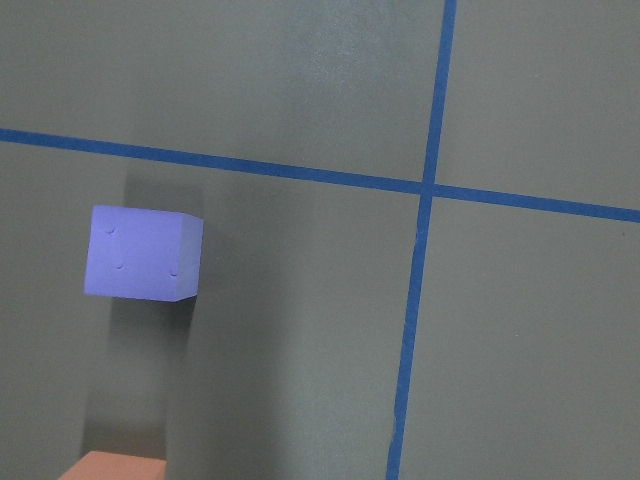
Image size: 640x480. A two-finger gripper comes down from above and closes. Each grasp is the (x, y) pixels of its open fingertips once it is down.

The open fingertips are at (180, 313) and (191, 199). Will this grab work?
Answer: Yes

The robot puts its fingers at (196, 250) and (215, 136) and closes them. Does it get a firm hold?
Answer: No

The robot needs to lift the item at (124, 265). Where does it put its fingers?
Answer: [[139, 302], [144, 202]]

